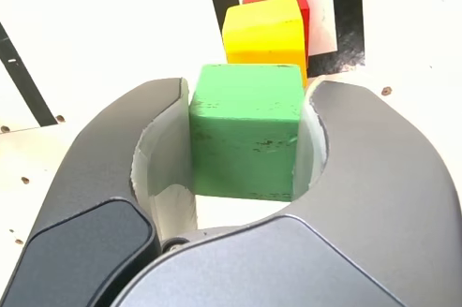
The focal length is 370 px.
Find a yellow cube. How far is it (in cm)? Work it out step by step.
Location: (266, 29)
Edges: (223, 44), (305, 38)
Size in the image = √((305 - 223)² + (44 - 38)²) = 82 px
True size ≈ 4.0 cm
Depth = focal length · true size / size in the image = 370 · 4.0 / 82 = 18.0 cm
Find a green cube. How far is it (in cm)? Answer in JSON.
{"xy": [248, 130], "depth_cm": 10.9}
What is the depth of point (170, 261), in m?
0.06
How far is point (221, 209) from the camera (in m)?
0.37
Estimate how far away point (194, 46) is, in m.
0.28
